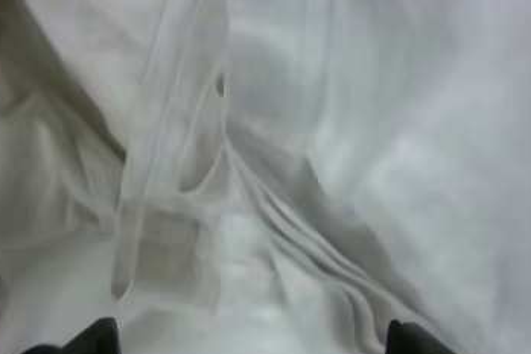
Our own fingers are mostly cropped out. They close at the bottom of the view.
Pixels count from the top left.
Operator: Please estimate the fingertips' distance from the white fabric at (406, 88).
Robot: Roughly 8.7 cm.
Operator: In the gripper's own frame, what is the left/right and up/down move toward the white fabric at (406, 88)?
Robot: 4.2 cm to the right; 3.0 cm up.
